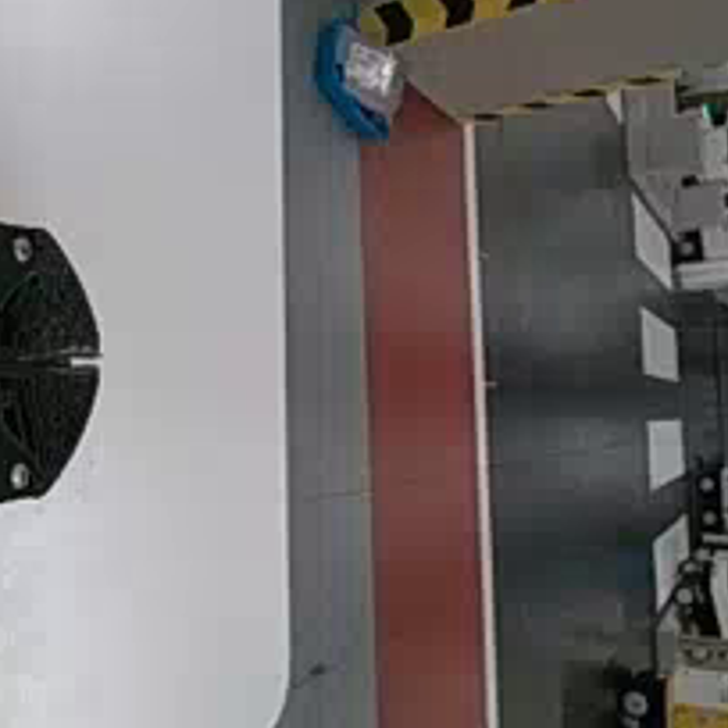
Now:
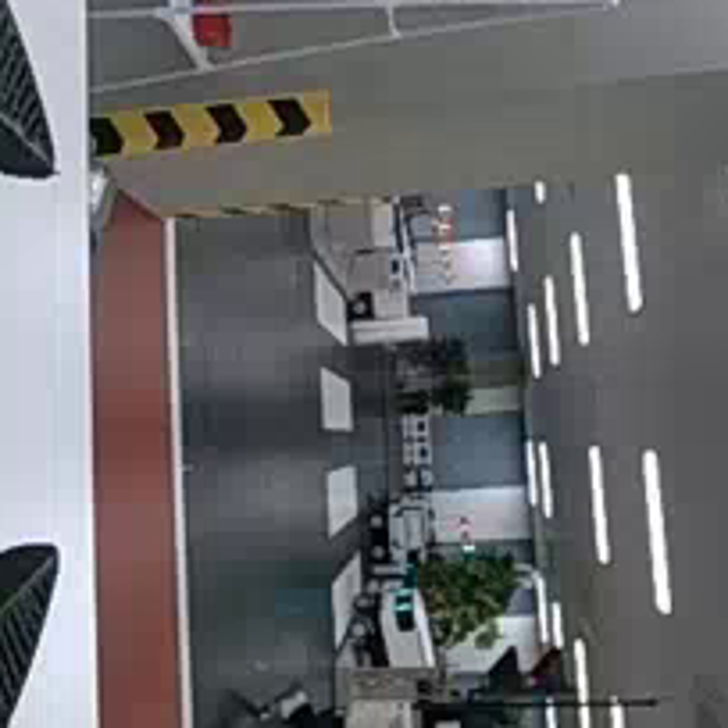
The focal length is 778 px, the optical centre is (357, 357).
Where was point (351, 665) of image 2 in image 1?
[675, 630]
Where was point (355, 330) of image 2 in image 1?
[681, 273]
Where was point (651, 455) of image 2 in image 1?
out of view
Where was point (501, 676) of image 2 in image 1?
out of view
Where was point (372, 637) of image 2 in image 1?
[701, 605]
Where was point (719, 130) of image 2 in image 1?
out of view
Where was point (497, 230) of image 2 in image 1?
out of view
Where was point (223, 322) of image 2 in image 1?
[528, 243]
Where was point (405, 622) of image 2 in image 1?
out of view
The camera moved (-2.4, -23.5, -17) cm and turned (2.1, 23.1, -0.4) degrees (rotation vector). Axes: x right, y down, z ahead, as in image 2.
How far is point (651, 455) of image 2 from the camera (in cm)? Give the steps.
Same point in image 1: out of view, so can't triangulate
Estimated depth: about 622.8 cm
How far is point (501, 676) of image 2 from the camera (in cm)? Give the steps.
Same point in image 1: out of view, so can't triangulate
Estimated depth: about 637.1 cm
